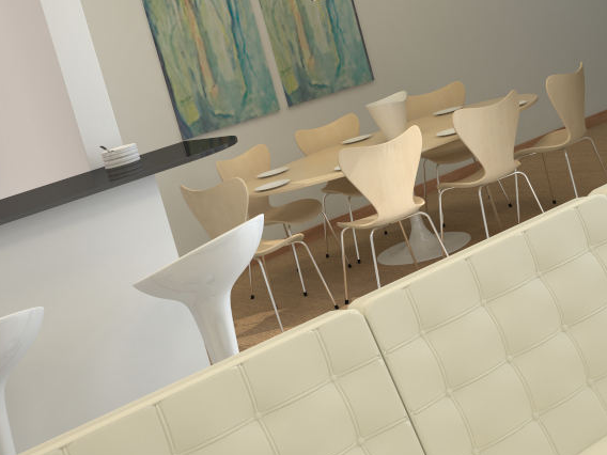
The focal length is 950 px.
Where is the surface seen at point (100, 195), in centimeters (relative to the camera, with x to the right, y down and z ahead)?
(-68, -11, 317)

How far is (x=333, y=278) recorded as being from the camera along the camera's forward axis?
601cm

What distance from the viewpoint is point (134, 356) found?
3.25 m

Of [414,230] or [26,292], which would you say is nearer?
[26,292]

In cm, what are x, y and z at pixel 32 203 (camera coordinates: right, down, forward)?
(-89, -8, 310)

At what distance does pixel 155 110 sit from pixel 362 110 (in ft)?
5.73

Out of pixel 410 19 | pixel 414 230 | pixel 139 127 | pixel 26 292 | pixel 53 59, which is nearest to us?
pixel 26 292

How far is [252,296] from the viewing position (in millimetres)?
6054

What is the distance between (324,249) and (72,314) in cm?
384

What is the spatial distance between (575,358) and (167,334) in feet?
5.08

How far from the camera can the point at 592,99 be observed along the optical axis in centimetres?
875

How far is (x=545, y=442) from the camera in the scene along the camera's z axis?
6.97 feet

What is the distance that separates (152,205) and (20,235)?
0.46 metres

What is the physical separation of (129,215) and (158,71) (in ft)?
11.5

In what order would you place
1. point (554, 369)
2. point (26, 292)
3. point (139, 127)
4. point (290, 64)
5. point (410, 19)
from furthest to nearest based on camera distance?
point (410, 19), point (290, 64), point (139, 127), point (26, 292), point (554, 369)

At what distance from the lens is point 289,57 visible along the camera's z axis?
7.06 meters

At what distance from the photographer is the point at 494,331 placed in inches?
84.2

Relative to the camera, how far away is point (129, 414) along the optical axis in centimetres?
176

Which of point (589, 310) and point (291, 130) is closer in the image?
point (589, 310)

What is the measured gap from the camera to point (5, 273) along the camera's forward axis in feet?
9.90

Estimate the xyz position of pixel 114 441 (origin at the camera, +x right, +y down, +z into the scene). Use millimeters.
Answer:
(-338, 382, 1738)

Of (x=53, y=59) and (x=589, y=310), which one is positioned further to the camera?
(x=53, y=59)

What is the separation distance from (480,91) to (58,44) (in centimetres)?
503
